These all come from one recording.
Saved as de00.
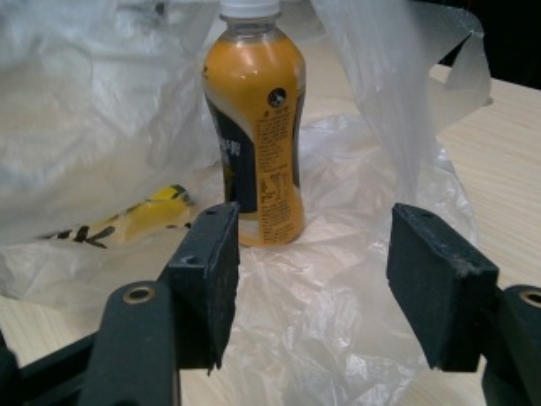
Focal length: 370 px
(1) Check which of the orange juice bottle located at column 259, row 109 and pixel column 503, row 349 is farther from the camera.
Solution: The orange juice bottle located at column 259, row 109, by depth.
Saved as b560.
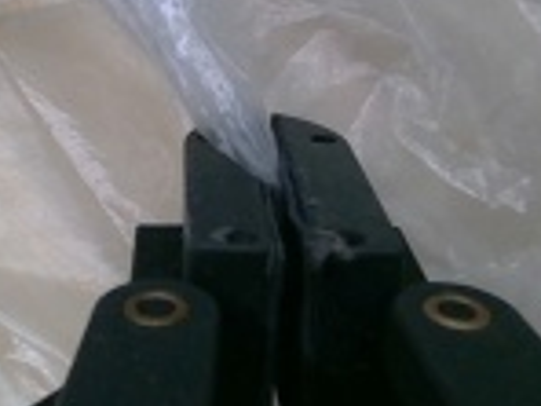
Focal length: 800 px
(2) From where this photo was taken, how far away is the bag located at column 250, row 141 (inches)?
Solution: Maybe 3.7 in.
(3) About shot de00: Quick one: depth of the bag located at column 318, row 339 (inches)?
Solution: Depth: 8.1 in.
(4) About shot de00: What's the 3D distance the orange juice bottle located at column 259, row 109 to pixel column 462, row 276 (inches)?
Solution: approx 5.5 in
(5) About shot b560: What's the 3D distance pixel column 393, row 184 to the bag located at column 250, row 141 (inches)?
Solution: ~0.8 in
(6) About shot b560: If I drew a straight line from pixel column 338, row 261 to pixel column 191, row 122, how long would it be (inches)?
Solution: About 1.6 in.
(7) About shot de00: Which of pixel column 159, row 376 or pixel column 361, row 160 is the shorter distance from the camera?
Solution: Pixel column 159, row 376 sits closer.
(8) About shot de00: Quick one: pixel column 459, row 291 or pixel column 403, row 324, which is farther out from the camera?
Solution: My answer is pixel column 403, row 324.
